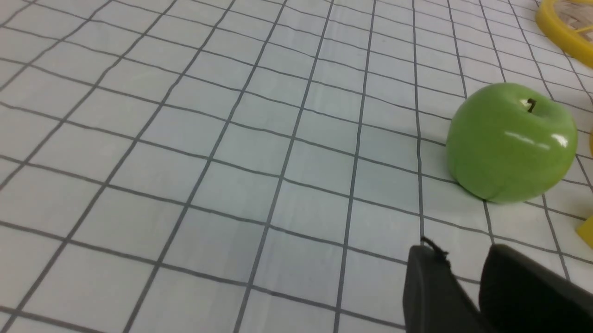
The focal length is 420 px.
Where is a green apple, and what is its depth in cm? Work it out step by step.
Location: (509, 142)
Edge pixels: (480, 198), (539, 93)
Span in the image = √((539 − 480)² + (198 − 93)²) = 120 px
Actual span ≈ 7.9 cm
Depth = focal length × actual span ÷ span in the image = 420 × 7.9 ÷ 120 = 27.6 cm
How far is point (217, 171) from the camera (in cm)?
26.3
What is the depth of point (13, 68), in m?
0.287
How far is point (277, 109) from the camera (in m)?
0.317
